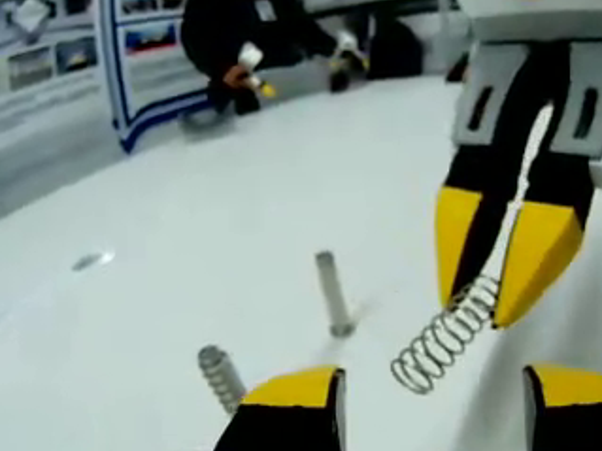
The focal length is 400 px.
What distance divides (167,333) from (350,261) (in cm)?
16.4

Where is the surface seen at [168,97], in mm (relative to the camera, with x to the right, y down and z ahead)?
(-844, -731, 2277)

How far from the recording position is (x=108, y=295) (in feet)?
1.193

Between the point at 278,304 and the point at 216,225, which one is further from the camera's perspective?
the point at 216,225

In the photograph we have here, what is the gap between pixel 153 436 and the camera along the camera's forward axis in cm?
20.3

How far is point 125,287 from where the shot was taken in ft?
1.225

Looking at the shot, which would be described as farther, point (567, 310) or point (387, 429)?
point (567, 310)

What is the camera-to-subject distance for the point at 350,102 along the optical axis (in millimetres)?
1180

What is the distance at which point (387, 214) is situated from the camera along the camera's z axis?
16.00 inches

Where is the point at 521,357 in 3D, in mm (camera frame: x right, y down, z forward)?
(118, 79, 192)

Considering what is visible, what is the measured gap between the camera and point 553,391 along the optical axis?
0.259ft

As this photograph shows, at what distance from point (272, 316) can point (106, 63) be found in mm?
2165

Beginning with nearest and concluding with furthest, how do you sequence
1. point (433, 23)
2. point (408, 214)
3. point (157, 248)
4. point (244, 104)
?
point (408, 214)
point (157, 248)
point (244, 104)
point (433, 23)

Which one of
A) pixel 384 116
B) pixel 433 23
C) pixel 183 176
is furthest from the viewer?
pixel 433 23

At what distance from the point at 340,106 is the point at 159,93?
1526mm

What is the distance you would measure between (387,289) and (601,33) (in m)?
0.222

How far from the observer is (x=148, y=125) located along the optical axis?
221.6 centimetres

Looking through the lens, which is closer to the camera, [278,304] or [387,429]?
[387,429]

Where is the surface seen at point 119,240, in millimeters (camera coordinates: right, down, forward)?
(-240, 25, 488)

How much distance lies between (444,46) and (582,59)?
2.303m

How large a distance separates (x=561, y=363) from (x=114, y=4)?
2435mm

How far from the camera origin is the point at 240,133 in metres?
1.031

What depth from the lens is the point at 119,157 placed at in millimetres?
1054
